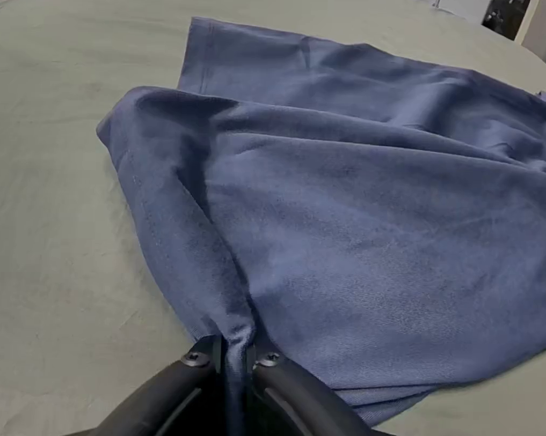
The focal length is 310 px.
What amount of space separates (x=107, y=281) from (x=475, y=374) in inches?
7.10

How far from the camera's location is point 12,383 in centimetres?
7.0

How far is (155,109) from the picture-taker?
17.1 centimetres

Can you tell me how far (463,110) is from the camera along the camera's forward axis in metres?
0.274

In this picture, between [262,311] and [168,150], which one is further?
[168,150]

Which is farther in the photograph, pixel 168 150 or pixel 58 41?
pixel 58 41

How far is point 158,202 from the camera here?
0.460 ft

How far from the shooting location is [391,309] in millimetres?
136

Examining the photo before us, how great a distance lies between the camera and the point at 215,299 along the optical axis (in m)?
0.123

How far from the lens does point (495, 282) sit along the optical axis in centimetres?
15.7

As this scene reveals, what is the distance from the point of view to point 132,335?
0.307ft

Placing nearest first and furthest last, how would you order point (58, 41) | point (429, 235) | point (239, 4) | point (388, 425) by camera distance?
point (388, 425), point (429, 235), point (58, 41), point (239, 4)

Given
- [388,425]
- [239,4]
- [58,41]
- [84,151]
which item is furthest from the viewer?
[239,4]

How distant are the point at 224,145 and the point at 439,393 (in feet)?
0.605

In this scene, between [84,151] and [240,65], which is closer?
[84,151]

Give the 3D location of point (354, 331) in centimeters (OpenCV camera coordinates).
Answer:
(3.8, 5.1, 13.1)

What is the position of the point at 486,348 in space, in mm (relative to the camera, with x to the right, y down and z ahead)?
(121, 72, 136)

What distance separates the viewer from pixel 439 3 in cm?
251.1

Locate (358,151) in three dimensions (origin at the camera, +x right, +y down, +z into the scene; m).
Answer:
(0.055, -0.042, 0.188)

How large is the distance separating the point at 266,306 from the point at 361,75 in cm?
21.3

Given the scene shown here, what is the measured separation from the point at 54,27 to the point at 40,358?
354 millimetres

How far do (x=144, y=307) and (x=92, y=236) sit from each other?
3.9 centimetres

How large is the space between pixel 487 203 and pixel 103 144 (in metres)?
0.258
